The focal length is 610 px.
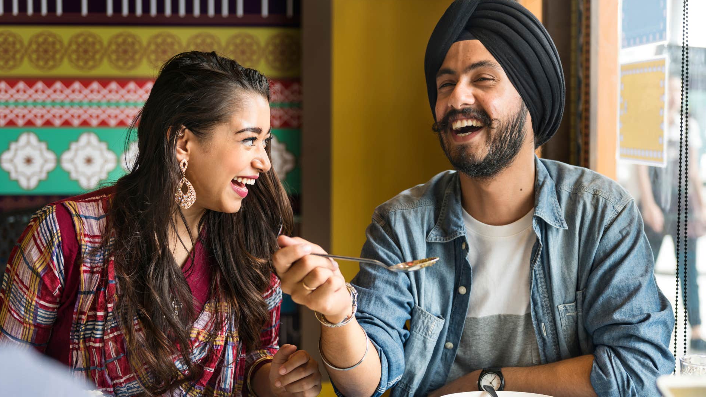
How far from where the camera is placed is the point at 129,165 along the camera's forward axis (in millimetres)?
2919

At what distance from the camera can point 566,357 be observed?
50.7 inches

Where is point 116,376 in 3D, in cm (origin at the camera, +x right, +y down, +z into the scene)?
(-49, 37, 127)

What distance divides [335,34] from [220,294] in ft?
5.64

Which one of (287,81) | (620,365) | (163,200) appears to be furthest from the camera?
(287,81)

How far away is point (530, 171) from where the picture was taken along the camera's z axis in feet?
4.71

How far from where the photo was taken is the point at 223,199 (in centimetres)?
135

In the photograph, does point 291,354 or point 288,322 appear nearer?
point 291,354

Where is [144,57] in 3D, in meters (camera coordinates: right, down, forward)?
(-0.99, -0.67, 2.91)

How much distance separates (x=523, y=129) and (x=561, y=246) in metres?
0.28

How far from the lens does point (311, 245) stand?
102 cm

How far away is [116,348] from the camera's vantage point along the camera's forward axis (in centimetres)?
127

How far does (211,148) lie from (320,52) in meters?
1.55

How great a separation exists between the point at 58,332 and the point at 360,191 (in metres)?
1.69

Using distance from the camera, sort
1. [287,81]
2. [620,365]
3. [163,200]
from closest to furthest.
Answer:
1. [620,365]
2. [163,200]
3. [287,81]

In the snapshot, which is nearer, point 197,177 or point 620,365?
point 620,365

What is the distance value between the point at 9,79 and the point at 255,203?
2013 mm

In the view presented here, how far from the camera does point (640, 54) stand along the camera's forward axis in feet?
5.45

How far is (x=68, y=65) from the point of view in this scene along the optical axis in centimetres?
288

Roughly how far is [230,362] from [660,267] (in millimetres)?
1105

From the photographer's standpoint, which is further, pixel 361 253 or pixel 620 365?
pixel 361 253

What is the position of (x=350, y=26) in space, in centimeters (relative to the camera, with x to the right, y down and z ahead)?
(-1, -78, 279)

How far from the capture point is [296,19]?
291cm
